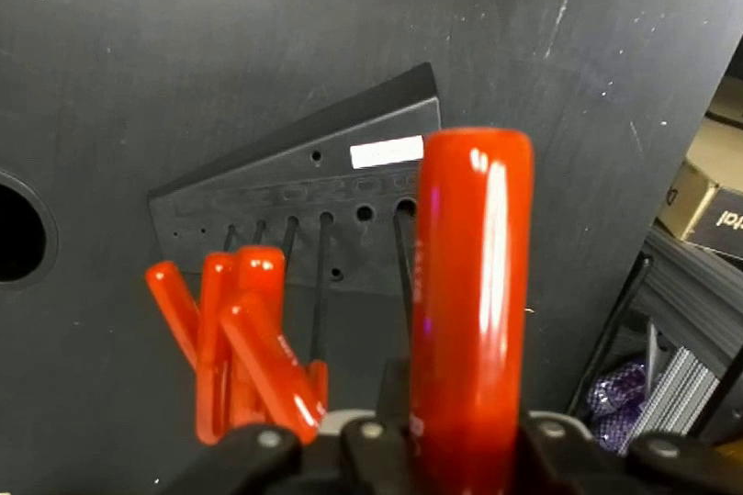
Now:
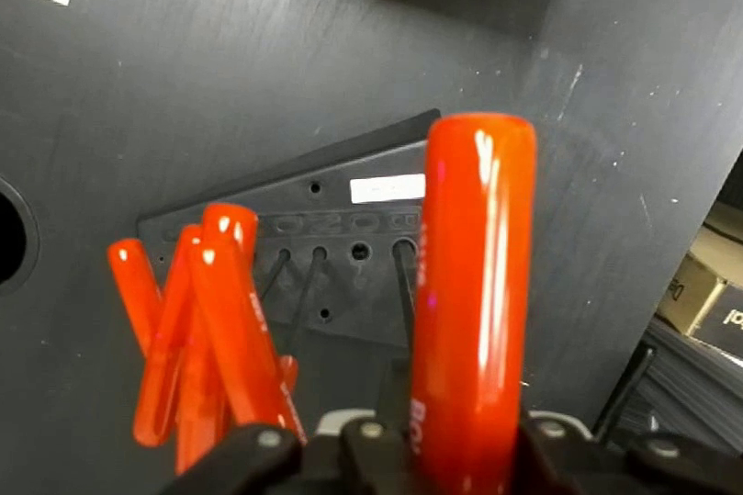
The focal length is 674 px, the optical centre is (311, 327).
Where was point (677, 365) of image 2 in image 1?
[672, 274]
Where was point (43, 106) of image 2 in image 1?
[41, 101]
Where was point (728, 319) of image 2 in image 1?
[721, 220]
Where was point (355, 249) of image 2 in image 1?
[360, 211]
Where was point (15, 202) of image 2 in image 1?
[29, 198]
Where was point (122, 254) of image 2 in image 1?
[158, 275]
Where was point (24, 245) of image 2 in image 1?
[44, 237]
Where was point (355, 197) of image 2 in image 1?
[356, 163]
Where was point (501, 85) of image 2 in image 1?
[488, 29]
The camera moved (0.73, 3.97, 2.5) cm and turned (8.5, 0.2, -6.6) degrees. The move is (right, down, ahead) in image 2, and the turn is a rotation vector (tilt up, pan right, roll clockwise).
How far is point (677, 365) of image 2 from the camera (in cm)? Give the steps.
Same point in image 1: (672, 274)
Lens distortion: small
Corrected for the turn = (672, 274) rotated by (-8.5, -0.2, 6.6) degrees = (668, 416)
Parallax in y = 416 − 365 = 51 px
Pixels from centre = 416 − 327 = 89 px
Depth = (focal length × move down − pixels from centre × move ahead) / parallax = (674 × 3.97 − 89 × 2.5) / 51 = (2675.78 − 222.5) / 51 = 2453.28 / 51 = 48.1 cm
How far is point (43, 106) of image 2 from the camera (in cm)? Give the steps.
Same point in image 1: (41, 101)
Lens distortion: small
Corrected for the turn = (41, 101) rotated by (-8.5, -0.2, 6.6) degrees = (70, 179)
Parallax in y = 179 − 106 = 73 px
Pixels from centre = 179 − 327 = -148 px
Depth = (focal length × move down − pixels from centre × move ahead) / parallax = (674 × 3.97 − (-148) × 2.5) / 73 = (2675.78 − (-370)) / 73 = 3045.78 / 73 = 41.7 cm
